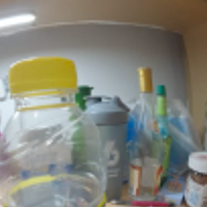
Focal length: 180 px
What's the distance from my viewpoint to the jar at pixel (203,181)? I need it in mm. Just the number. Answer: 290
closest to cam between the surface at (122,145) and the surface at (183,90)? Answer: surface at (122,145)
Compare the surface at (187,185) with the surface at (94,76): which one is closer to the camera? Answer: surface at (187,185)
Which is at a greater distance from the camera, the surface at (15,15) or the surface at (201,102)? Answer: surface at (201,102)
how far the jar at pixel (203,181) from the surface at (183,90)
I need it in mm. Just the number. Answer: 455
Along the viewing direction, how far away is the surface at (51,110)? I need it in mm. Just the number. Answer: 77
